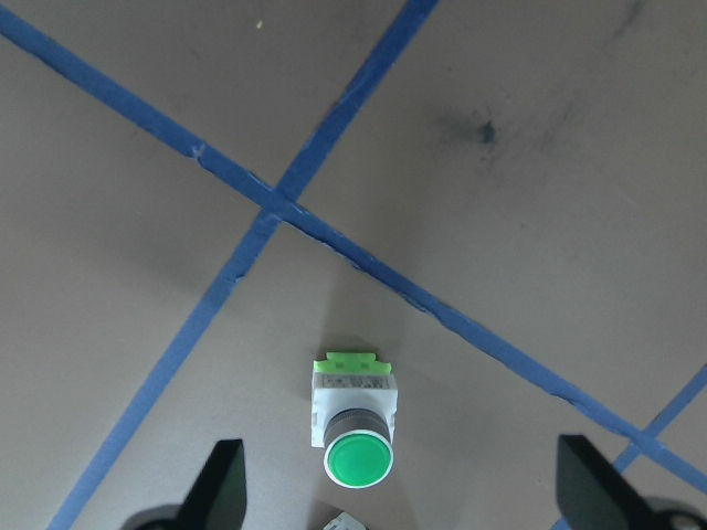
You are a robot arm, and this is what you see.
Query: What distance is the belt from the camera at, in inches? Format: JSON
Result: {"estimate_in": null}
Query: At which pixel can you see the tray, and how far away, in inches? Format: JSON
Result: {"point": null, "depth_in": null}
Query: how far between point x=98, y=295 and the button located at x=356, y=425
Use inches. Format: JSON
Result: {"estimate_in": 5.1}
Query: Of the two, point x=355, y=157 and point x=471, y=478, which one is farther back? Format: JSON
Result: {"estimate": "point x=471, y=478"}
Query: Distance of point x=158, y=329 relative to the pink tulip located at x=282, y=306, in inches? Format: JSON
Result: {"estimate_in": null}
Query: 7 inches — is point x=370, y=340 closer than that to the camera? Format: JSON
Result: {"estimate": false}
